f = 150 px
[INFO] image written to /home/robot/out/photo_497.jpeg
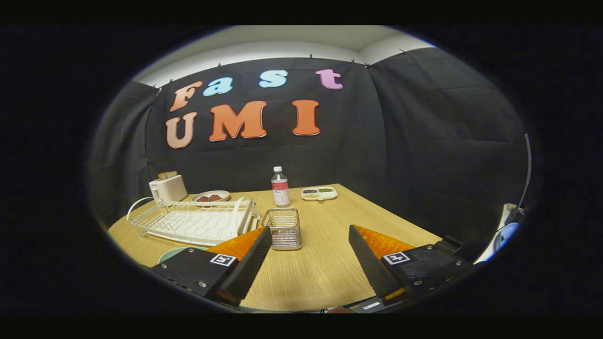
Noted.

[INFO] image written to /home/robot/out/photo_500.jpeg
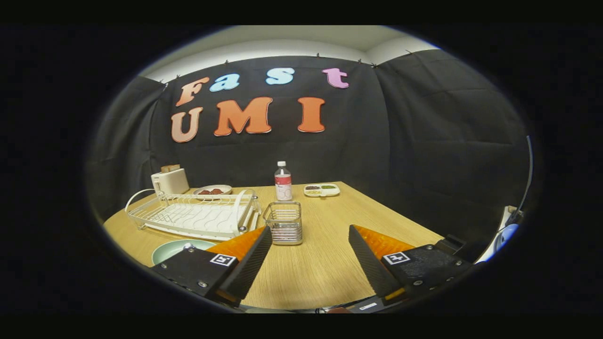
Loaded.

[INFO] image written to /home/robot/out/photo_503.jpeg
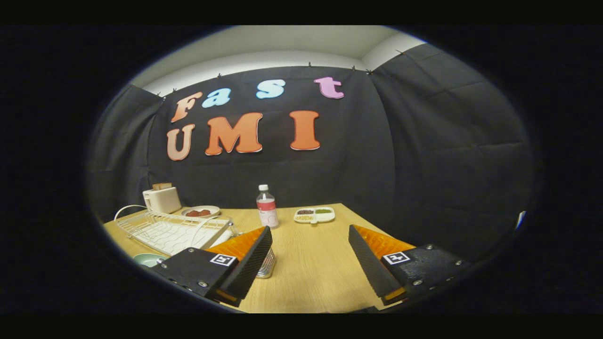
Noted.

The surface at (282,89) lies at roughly 0.752 m from the camera.
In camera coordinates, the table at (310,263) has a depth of 0.276 m.
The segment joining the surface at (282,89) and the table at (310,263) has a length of 0.925 m.
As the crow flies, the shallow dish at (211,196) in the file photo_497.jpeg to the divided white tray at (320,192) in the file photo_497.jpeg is 0.526 m.
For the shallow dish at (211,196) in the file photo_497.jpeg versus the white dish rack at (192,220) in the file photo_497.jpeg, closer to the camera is the white dish rack.
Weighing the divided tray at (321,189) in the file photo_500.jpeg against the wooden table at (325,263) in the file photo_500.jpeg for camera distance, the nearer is the wooden table.
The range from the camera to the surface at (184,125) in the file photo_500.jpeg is 0.720 m.
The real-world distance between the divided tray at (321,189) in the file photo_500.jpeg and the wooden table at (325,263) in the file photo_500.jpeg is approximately 0.456 m.
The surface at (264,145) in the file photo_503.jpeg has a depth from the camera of 0.766 m.
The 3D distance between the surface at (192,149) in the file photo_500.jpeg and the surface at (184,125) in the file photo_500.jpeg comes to 0.201 m.
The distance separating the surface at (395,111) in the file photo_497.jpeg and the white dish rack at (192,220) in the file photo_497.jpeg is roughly 1.133 m.
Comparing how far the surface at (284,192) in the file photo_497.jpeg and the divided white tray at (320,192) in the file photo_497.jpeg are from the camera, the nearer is the surface at (284,192) in the file photo_497.jpeg.
